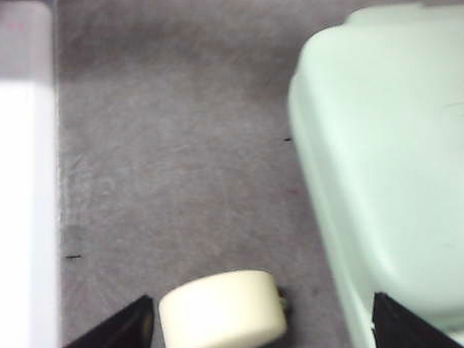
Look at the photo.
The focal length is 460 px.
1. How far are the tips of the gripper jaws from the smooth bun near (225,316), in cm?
approximately 10.6 centimetres
